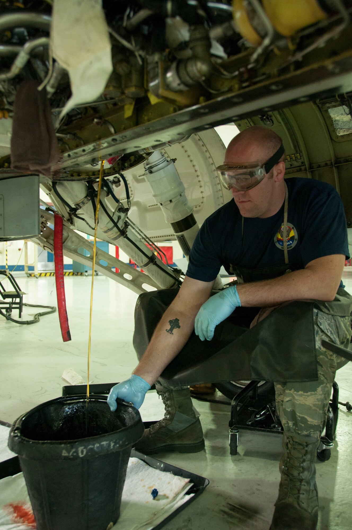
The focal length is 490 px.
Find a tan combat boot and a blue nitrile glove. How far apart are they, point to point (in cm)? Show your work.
Tan combat boot: at (174, 426), depth ≈ 181.1 cm
Blue nitrile glove: at (215, 311), depth ≈ 168.8 cm
Difference in the image plane ≈ 45.9 cm
Depth difference = 181.1 - 168.8 = 12.3 cm
Distance = √(difference in the image plane² + depth difference²) = √(45.9² + 12.3²) = 47.5 cm
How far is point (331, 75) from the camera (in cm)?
109.7
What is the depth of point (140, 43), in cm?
122.0
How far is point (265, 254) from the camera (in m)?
1.816
